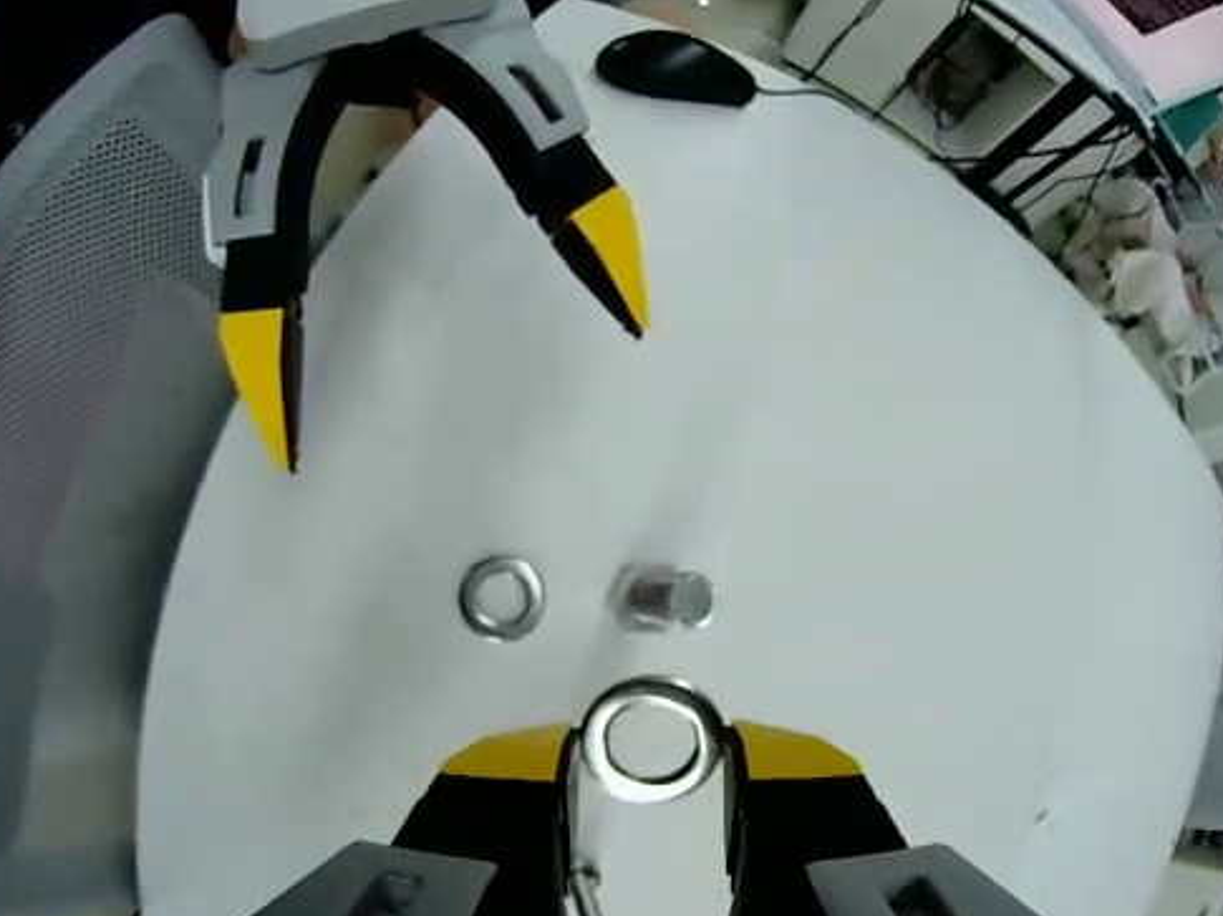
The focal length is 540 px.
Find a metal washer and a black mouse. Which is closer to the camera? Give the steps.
Metal washer: pixel (495, 569), depth ≈ 21.7 cm
Black mouse: pixel (656, 64), depth ≈ 26.1 cm
Comparison: 21.7 < 26.1
Closer to the camera: metal washer
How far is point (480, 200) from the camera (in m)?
0.245
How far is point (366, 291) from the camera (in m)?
0.225
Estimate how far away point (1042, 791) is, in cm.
26.8
